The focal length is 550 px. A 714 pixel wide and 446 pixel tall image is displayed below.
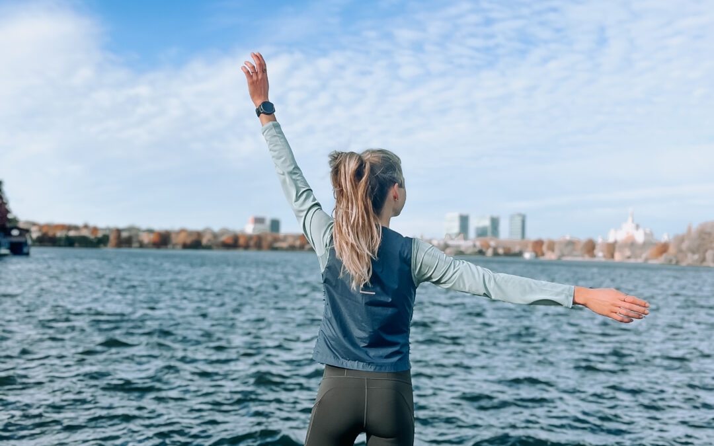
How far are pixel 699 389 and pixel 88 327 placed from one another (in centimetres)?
2463

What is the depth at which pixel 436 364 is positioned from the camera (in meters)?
18.7

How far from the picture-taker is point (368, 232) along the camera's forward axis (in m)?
3.19

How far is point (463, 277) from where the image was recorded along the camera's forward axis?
3.15 meters

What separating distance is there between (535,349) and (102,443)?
17938 mm

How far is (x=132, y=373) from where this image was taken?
16.2m

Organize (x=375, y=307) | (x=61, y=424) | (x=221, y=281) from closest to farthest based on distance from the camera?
(x=375, y=307) < (x=61, y=424) < (x=221, y=281)

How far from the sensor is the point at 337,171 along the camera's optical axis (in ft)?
11.2

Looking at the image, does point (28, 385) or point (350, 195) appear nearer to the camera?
point (350, 195)

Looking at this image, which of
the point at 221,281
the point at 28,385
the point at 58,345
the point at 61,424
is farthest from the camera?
the point at 221,281

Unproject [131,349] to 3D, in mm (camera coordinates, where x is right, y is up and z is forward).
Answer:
(-8279, -4644, 20328)

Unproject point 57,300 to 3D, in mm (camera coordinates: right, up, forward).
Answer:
(-20358, -5297, 37531)

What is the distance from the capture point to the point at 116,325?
87.9 ft

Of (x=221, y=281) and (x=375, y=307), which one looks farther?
(x=221, y=281)

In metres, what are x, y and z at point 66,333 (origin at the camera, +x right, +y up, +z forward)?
(-12.49, -4.74, 23.75)

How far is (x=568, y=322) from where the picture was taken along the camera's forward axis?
34594 mm

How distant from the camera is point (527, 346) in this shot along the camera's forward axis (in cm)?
2386

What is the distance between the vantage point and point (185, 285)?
2260 inches

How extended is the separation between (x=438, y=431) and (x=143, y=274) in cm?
7202

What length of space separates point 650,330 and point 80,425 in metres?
30.3

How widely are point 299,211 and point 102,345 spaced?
20047 millimetres

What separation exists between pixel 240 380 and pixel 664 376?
13.9 metres

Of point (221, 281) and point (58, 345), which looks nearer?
point (58, 345)
